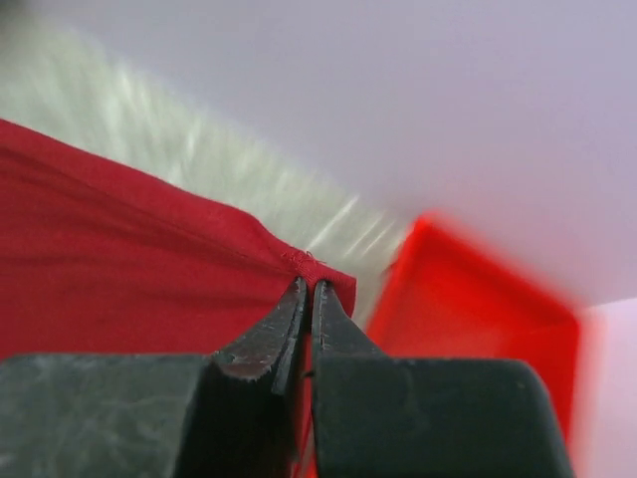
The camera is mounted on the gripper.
I'd like the distance from the camera to the surface at (540,191). No need to be exact.
The depth is 43 centimetres.
What's the z-distance of the surface at (375,452) from the camera? No need to be exact.
Roughly 3 centimetres.
What distance is the surface at (515,59) from the camera at? No need to be exact.
It's about 32 centimetres away.
